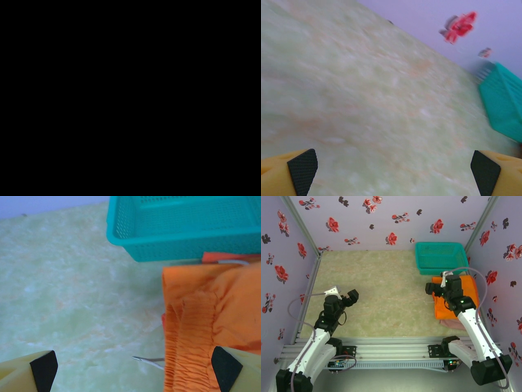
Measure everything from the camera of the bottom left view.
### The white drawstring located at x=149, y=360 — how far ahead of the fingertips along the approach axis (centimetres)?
The white drawstring located at x=149, y=360 lies ahead of the gripper tips, along the gripper axis, by 14.0 centimetres.

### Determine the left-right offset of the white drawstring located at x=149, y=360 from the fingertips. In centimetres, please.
Relative to the jaws, the side-to-side position of the white drawstring located at x=149, y=360 is 3.0 centimetres right.

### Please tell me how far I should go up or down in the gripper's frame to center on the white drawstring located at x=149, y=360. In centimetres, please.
From the hand camera's perspective, the white drawstring located at x=149, y=360 is offset from the gripper centerline by 15.6 centimetres down.

